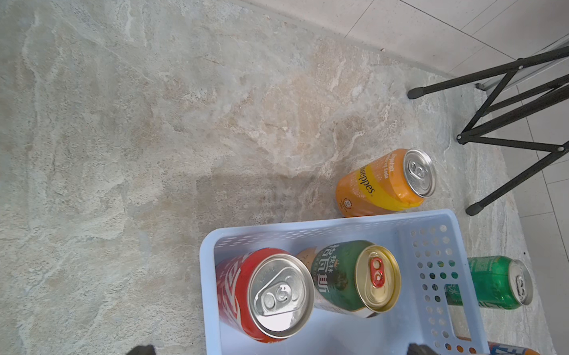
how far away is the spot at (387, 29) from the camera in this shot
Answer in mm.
509mm
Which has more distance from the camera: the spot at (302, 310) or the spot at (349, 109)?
the spot at (349, 109)
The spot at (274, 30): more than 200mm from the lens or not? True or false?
true
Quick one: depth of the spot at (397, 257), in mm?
396mm
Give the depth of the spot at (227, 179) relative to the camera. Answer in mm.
308mm
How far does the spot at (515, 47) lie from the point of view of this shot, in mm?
594mm
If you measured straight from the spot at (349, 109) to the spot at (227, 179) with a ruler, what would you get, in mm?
235mm
